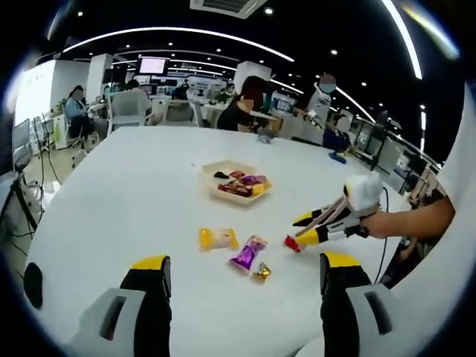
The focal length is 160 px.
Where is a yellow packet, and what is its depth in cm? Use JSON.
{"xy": [210, 238], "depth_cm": 27.7}
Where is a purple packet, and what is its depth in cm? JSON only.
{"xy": [255, 245], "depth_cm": 28.4}
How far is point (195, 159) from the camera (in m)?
0.578
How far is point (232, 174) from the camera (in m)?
0.504
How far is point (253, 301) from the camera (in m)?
0.197
